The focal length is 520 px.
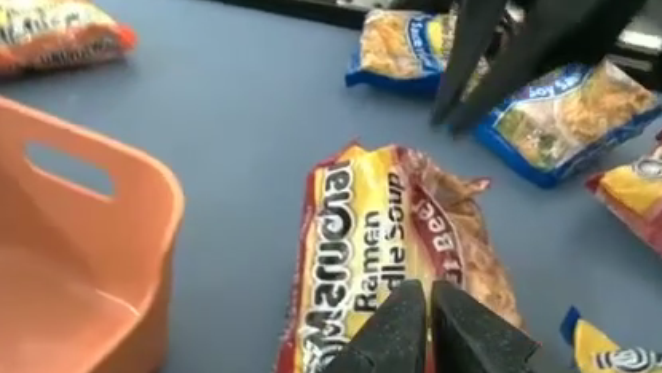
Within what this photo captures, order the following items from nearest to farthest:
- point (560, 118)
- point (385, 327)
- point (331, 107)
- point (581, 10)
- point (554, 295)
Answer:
point (385, 327)
point (581, 10)
point (554, 295)
point (560, 118)
point (331, 107)

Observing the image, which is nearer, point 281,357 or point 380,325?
point 380,325

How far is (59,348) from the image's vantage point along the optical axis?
0.214 m

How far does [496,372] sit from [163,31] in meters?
0.476

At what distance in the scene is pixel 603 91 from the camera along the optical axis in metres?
0.353

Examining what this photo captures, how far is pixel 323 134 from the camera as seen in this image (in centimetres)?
36.2

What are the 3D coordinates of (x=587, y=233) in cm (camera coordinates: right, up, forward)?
(15.6, -2.8, 29.8)

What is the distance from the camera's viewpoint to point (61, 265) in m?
0.244

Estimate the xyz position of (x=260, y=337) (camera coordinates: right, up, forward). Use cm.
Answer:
(-3.0, -6.6, 22.7)

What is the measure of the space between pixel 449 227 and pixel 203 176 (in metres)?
0.171

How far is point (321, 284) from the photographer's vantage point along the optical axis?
0.187 m

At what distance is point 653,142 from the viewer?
1.282 ft

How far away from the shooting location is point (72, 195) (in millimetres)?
218

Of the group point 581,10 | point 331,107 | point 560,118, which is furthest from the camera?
point 331,107

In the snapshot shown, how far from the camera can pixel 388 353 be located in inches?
2.76

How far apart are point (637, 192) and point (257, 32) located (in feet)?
1.166

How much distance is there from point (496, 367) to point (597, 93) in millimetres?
343

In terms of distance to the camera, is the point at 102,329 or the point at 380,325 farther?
the point at 102,329

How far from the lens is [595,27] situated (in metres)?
0.182

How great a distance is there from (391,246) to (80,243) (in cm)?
13.7

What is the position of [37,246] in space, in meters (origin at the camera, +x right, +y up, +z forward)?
(-0.132, -0.027, 0.245)

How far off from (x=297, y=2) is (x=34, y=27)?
24.2 centimetres

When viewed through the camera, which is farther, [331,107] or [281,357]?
[331,107]
